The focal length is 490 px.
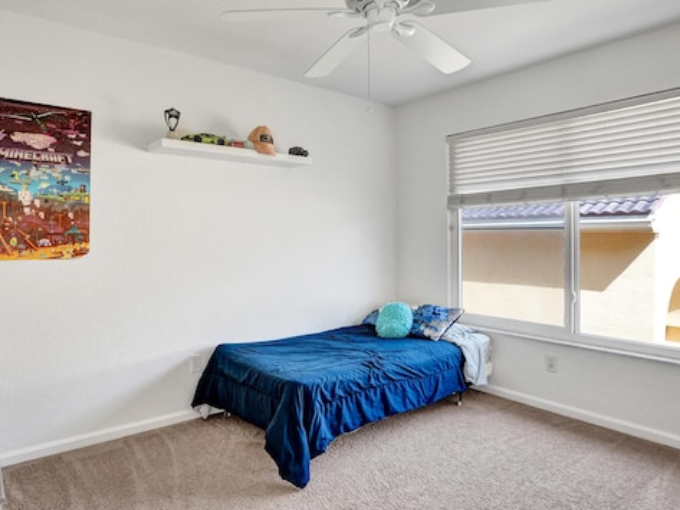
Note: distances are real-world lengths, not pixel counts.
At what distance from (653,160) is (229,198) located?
2.77 metres

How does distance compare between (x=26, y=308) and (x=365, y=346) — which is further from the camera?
(x=365, y=346)

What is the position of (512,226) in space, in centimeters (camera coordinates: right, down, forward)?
(135, -23, 395)

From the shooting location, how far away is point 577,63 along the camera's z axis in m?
3.43

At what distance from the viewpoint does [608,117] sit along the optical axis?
3.33 metres

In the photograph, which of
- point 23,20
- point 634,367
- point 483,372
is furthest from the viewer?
point 483,372

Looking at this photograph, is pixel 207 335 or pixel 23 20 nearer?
pixel 23 20

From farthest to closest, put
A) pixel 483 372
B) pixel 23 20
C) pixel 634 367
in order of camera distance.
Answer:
pixel 483 372 → pixel 634 367 → pixel 23 20

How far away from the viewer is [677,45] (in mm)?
3006

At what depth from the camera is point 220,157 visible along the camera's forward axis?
133 inches

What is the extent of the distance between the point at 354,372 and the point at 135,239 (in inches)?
63.3

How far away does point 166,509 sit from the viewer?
2.25 m

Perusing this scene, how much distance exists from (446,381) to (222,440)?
1.58 metres

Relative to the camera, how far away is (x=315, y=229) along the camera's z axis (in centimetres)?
406

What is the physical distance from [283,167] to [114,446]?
2.24 meters

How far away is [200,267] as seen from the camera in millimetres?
3364

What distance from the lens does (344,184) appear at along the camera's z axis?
14.0 feet

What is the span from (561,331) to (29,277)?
349 cm

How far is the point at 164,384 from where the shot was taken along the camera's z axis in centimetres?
322

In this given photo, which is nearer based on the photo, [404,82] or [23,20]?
[23,20]

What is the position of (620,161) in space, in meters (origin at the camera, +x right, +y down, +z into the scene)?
(1.81, -0.61, 3.30)

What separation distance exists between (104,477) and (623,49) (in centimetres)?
398

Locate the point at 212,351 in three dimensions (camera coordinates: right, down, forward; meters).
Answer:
(-0.91, 0.68, 3.42)
